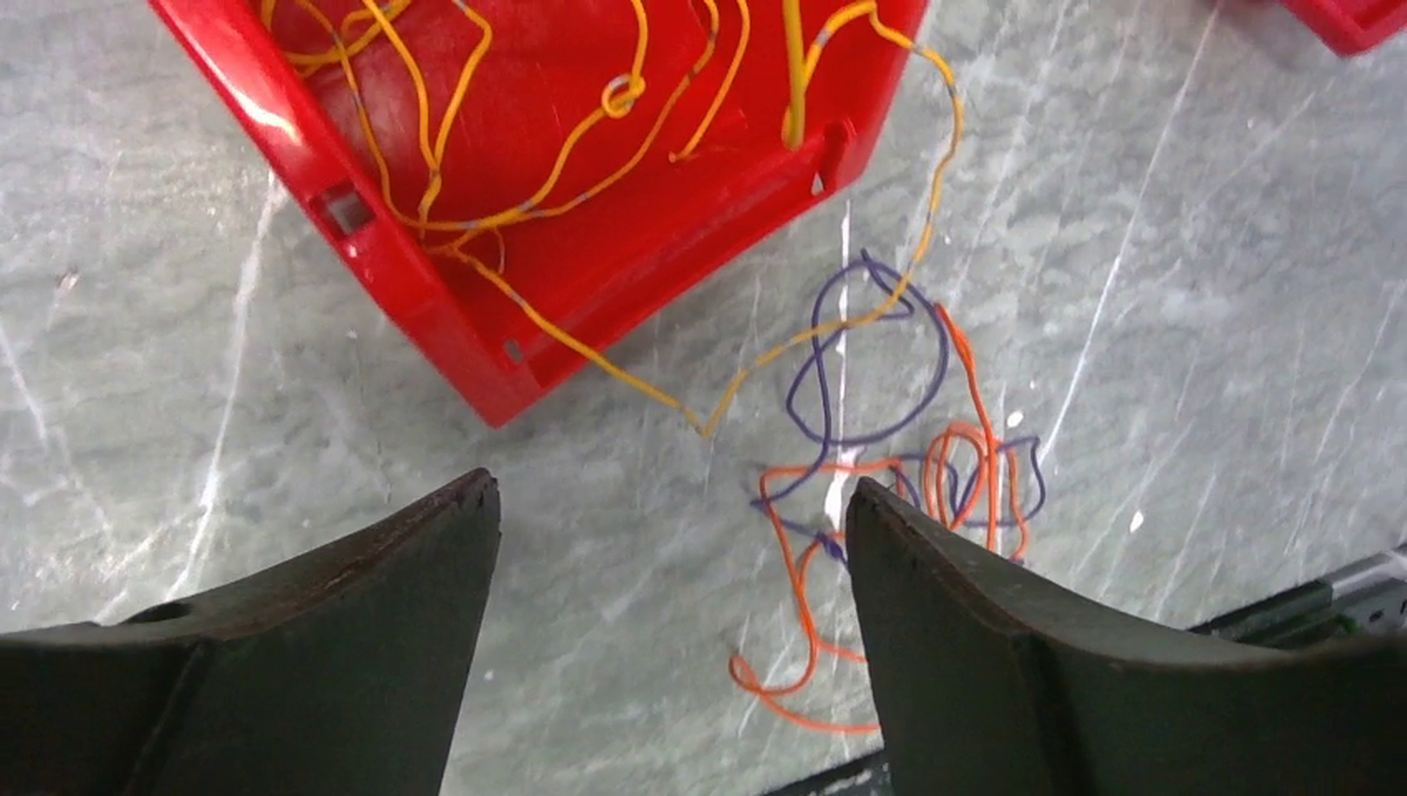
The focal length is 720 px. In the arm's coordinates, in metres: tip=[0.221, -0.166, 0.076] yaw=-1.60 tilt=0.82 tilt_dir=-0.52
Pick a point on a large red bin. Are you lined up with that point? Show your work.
Large red bin: pixel (603, 261)
Going straight down, the gripper lands at: (577, 423)
Error right in the image ≈ -0.005 m (measured parallel to the ground, though from here the point appears right of the landing spot)
Error up in the image ≈ 0.046 m
Image right, in the arm's axes = (cos(yaw), sin(yaw)) = (cos(-1.60), sin(-1.60)) = (-0.029, -1.000)
Image up, in the arm's axes = (-sin(yaw), cos(yaw)) = (1.000, -0.029)
Move = error right · image right + error up · image up = -0.005 · (-0.029, -1.000) + 0.046 · (1.000, -0.029) = (0.046, 0.004) m
New position = tip + move = (0.221, -0.166) + (0.046, 0.004) = (0.267, -0.162) m
Length of the move = √(0.046² + 0.004²) = 0.046 m
Lined up (within 0.02 m)? 0.046 ≥ 0.02, so no
